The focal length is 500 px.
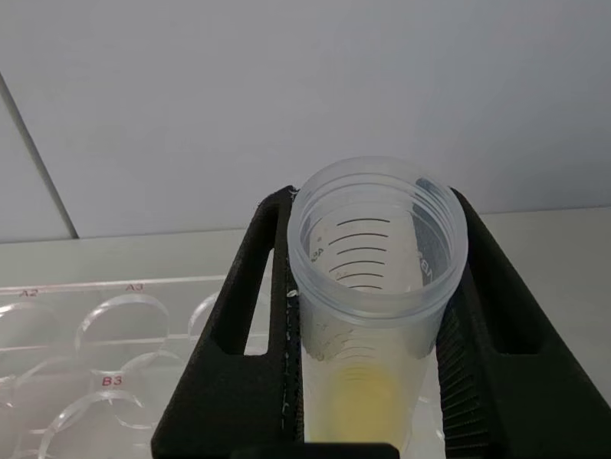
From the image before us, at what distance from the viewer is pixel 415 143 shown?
0.880ft

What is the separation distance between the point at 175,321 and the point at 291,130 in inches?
4.44

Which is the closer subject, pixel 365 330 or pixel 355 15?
pixel 365 330

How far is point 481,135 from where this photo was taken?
26.7cm

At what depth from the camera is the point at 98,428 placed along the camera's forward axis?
208 millimetres

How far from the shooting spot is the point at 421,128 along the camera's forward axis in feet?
0.86

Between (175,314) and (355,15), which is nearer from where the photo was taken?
(355,15)

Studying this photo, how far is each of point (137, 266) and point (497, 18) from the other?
0.22 metres

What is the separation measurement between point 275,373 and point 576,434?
45mm

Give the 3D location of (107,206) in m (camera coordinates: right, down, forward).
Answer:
(-0.111, -0.013, 0.285)

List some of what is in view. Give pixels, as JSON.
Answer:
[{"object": "uncapped yellow tube", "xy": [374, 302]}]

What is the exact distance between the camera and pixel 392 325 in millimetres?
95

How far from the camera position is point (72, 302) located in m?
0.27

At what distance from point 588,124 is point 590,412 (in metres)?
0.24

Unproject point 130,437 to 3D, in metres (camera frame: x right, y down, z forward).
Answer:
(-0.071, 0.085, 0.206)

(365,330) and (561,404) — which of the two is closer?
(561,404)

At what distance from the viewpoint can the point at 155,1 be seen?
0.21m

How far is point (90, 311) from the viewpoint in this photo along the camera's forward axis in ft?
0.85
